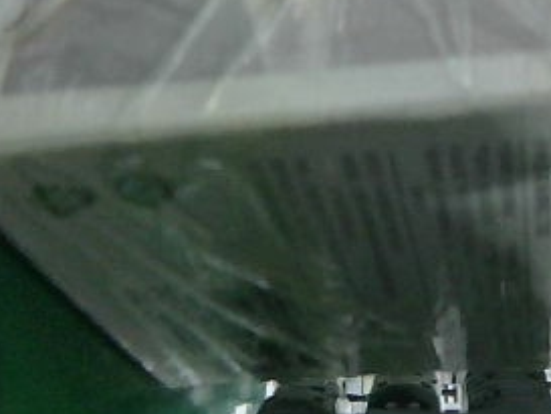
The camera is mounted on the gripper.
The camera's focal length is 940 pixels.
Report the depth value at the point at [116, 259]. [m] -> 0.119 m
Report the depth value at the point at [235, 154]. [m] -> 0.097 m
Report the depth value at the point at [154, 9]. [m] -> 0.104 m
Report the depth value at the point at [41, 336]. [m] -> 0.135 m
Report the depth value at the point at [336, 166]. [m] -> 0.098 m
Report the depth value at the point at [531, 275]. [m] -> 0.116 m
